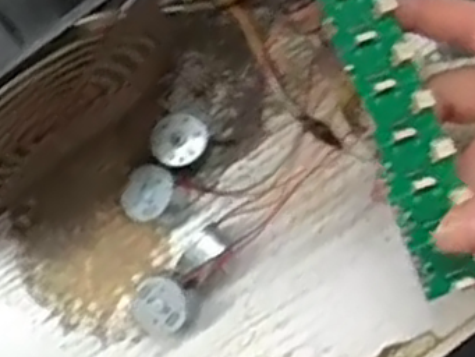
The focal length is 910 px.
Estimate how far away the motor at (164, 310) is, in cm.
36.8
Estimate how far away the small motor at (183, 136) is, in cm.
38.9
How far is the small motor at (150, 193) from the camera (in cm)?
38.1
